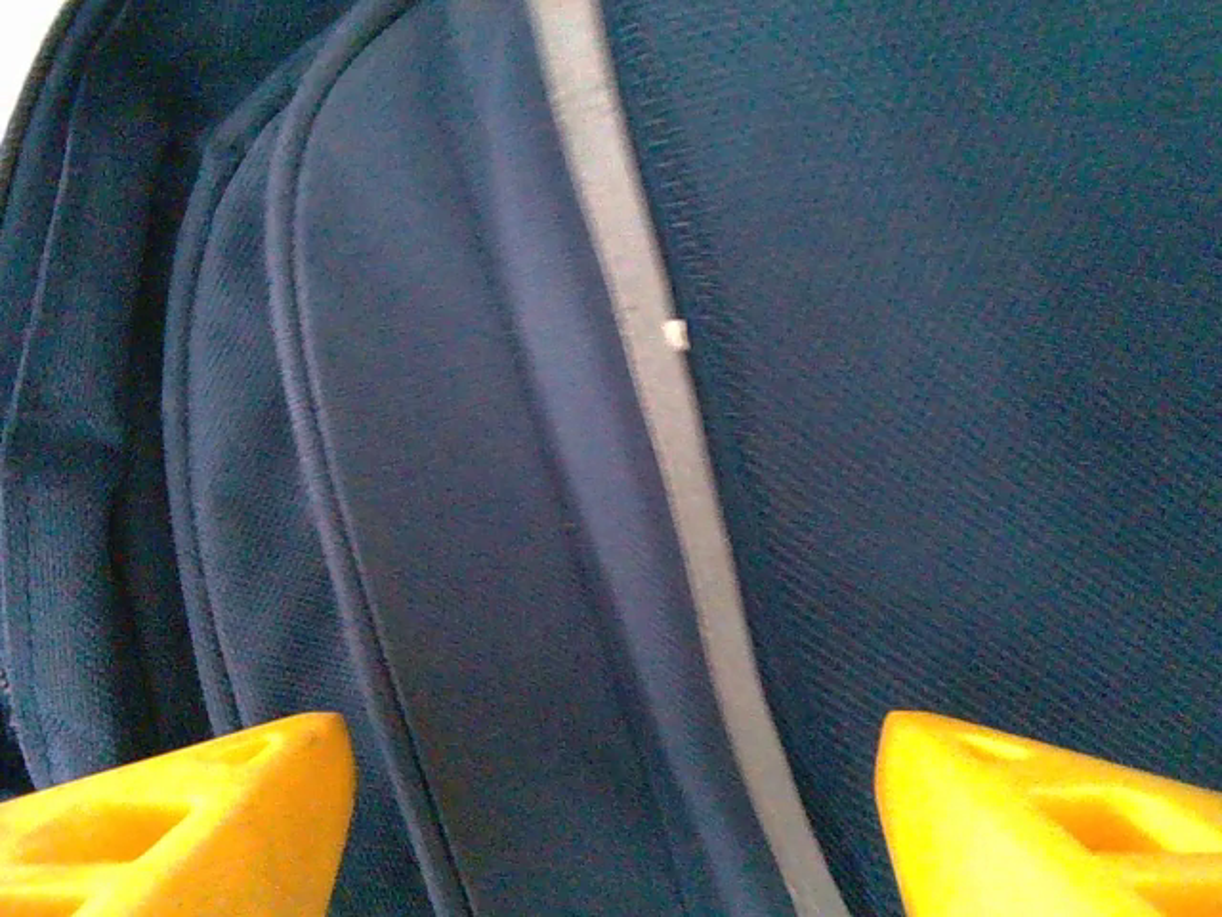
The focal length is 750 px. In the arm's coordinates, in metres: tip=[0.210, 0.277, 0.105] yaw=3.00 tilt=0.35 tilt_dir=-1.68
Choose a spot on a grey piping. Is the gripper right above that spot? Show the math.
Grey piping: at (569, 39)
Where the gripper would land: (616, 694)
Offset right in the picture ≈ -0.006 m
Offset up in the picture ≈ 0.091 m
Picture right, in the arm's axes = (cos(yaw), sin(yaw)) = (cos(3.00), sin(3.00)) = (-0.990, 0.141)
Picture up, in the arm's axes = (-sin(yaw), cos(yaw)) = (-0.141, -0.990)
Move = offset right * picture right + offset up * picture up = -0.006 * (-0.990, 0.141) + 0.091 * (-0.141, -0.990) = (-0.007, -0.091) m
Goal = tip + move = (0.210, 0.277) + (-0.007, -0.091) = (0.203, 0.186) m
Length of the move = sqrt((-0.007)^2 + (-0.091)^2) = 0.091 m
Lined up (within 0.02 m)? 0.091 >= 0.02, so no
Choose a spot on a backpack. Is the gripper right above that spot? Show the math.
Backpack: at (617, 400)
Where the gripper would land: (616, 694)
Offset right in the picture ≈ 0.000 m
Offset up in the picture ≈ 0.043 m
Picture right, in the arm's axes = (cos(yaw), sin(yaw)) = (cos(3.00), sin(3.00)) = (-0.990, 0.141)
Picture up, in the arm's axes = (-sin(yaw), cos(yaw)) = (-0.141, -0.990)
Move = offset right * picture right + offset up * picture up = 0.000 * (-0.990, 0.141) + 0.043 * (-0.141, -0.990) = (-0.006, -0.043) m
Goal = tip + move = (0.210, 0.277) + (-0.006, -0.043) = (0.204, 0.234) m
Length of the move = sqrt((-0.006)^2 + (-0.043)^2) = 0.043 m
Lined up (within 0.02 m)? 0.043 >= 0.02, so no
